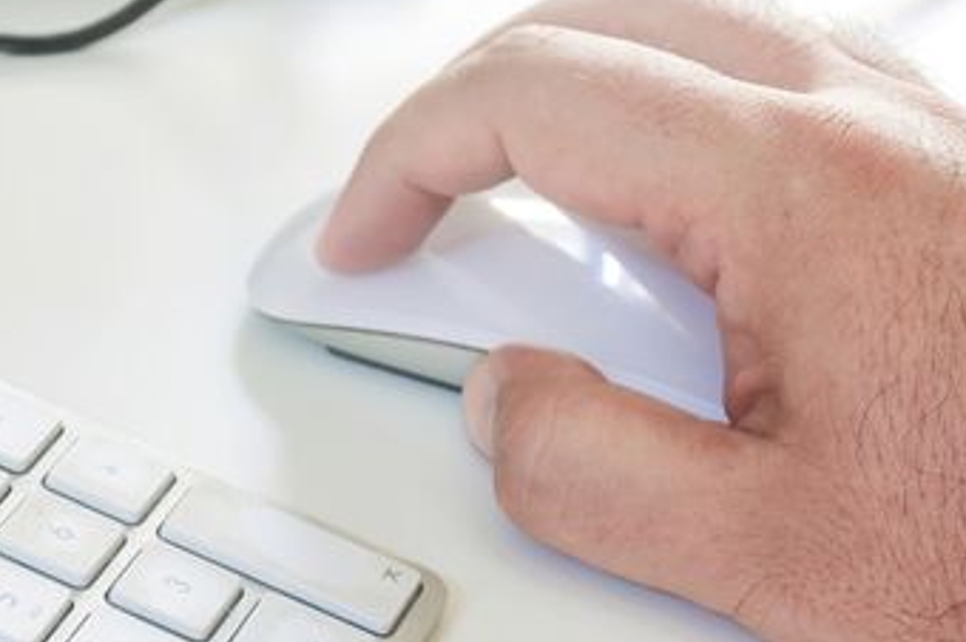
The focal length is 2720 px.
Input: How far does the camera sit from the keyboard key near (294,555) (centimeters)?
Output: 38.5 cm
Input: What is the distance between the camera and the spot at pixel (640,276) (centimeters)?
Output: 42.5 cm
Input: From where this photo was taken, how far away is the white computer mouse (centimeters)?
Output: 41.8 cm
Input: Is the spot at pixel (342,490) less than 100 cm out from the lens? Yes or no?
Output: Yes
